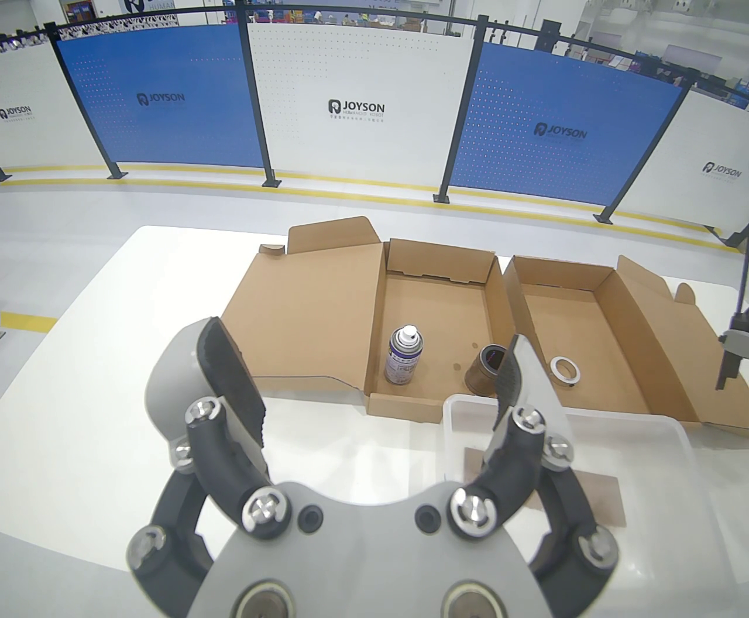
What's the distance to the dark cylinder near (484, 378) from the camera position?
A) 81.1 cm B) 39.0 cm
B)
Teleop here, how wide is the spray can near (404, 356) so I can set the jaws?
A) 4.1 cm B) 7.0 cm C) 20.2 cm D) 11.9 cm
A)
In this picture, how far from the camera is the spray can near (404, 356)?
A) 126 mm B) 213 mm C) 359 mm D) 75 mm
C)
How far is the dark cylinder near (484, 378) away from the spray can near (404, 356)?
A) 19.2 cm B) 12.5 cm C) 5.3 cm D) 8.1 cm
B)
